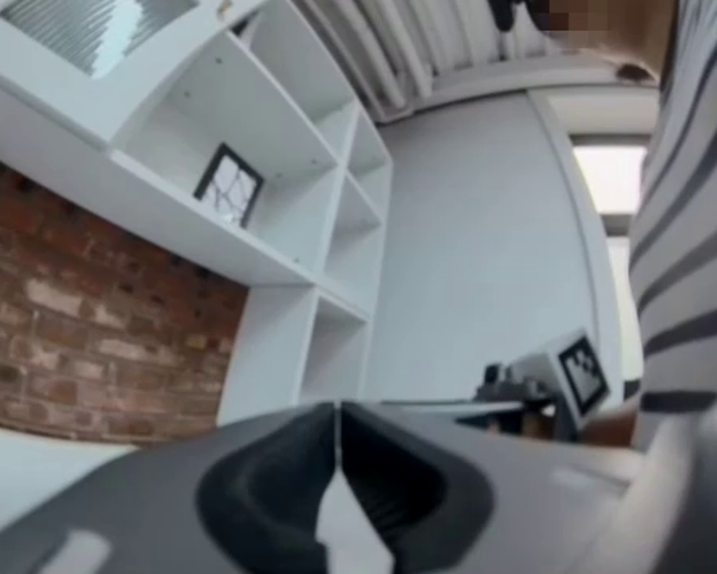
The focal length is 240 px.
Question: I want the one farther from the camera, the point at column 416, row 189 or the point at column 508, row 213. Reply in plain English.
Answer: The point at column 416, row 189, it's more distant.

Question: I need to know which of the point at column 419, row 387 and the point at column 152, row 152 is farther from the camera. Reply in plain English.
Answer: The point at column 419, row 387 is deeper.

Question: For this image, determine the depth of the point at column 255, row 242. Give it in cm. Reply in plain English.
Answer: Estimated at 35.0 centimetres.

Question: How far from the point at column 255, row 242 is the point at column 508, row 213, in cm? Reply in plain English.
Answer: They're about 110.0 centimetres apart.

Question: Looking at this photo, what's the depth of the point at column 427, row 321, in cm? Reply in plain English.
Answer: It's roughly 100.0 centimetres from the lens.

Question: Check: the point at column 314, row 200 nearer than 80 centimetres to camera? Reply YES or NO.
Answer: YES

